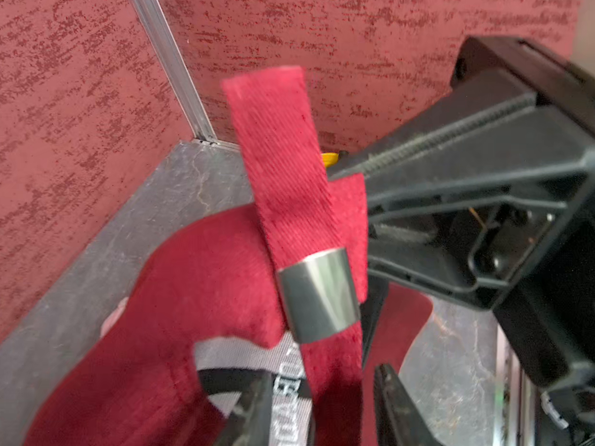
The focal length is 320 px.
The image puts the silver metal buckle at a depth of 79 mm.
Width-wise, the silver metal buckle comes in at 18 mm.
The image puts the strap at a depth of 75 mm.
